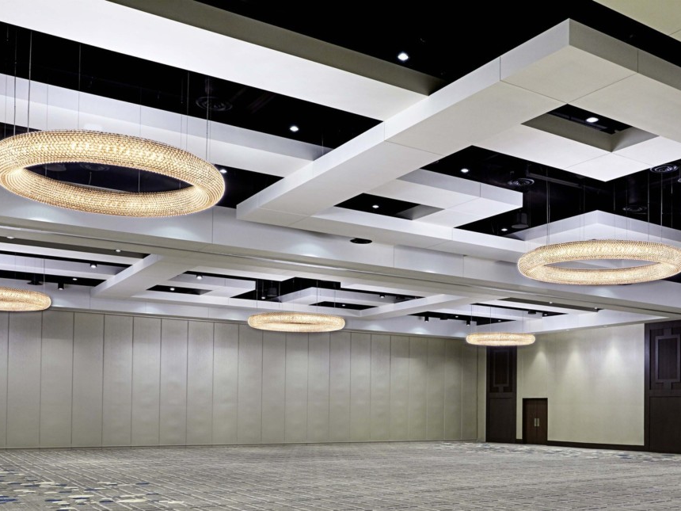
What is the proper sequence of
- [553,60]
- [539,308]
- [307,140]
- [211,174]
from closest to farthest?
1. [553,60]
2. [211,174]
3. [307,140]
4. [539,308]

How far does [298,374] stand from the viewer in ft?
83.2

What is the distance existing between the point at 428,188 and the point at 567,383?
51.8 ft

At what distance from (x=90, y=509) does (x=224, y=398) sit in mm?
15193

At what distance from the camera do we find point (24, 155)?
23.2ft

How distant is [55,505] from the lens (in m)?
9.25

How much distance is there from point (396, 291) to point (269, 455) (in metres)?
4.57

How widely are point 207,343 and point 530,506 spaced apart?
16.2 meters

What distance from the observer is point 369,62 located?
23.6 feet

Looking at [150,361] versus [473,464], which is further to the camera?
[150,361]

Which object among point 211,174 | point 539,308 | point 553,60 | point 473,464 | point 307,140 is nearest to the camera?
point 553,60

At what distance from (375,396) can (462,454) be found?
8029mm

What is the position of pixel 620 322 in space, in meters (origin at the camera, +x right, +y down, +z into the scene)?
(7.58, 1.81, 21.75)

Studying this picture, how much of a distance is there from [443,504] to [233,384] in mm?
15698

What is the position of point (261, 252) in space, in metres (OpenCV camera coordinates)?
(-1.23, -0.05, 13.30)

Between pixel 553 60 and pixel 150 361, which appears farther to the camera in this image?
pixel 150 361

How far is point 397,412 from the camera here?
2687 cm

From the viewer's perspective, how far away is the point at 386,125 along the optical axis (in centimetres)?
821

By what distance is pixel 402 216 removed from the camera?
1261 centimetres

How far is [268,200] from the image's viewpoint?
11.1m

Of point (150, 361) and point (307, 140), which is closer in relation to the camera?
point (307, 140)

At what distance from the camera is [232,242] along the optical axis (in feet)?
42.3

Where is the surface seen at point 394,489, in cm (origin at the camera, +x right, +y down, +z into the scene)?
(71, 306, 1079)
